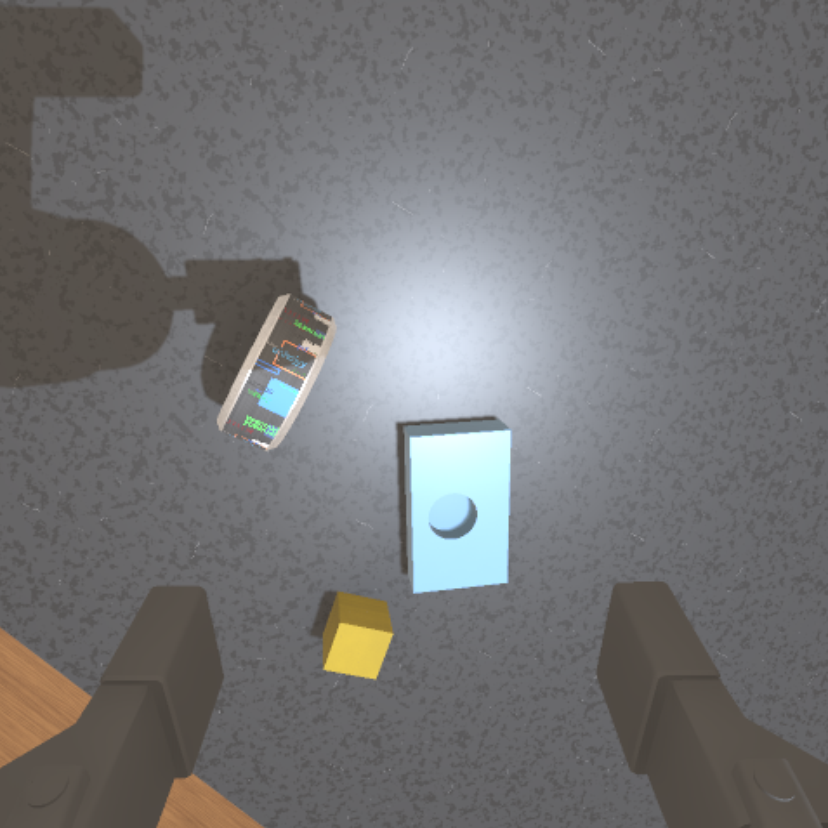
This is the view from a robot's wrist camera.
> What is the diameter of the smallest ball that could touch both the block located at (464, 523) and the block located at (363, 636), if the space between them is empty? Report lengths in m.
0.026
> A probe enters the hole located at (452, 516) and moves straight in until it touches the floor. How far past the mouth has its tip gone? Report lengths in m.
0.013
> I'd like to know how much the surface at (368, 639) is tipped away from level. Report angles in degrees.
1
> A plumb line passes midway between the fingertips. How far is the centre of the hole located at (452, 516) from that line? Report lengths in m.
0.120
